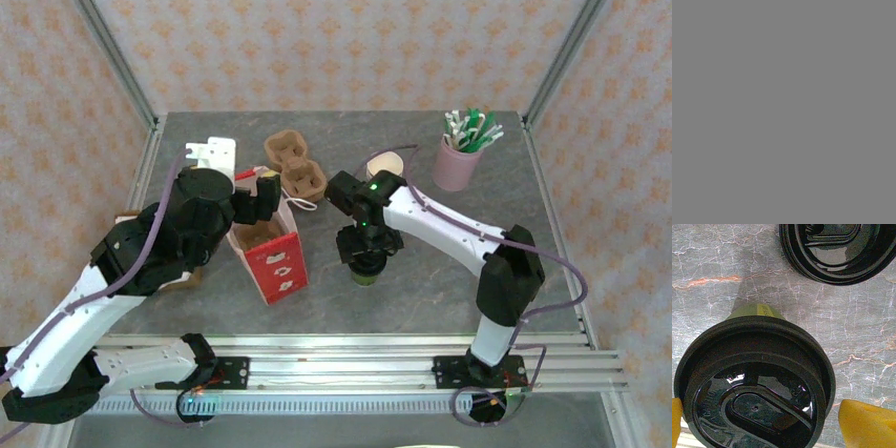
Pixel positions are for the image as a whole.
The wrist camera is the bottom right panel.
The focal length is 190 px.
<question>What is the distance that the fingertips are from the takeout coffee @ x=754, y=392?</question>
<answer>Roughly 1.2 cm</answer>
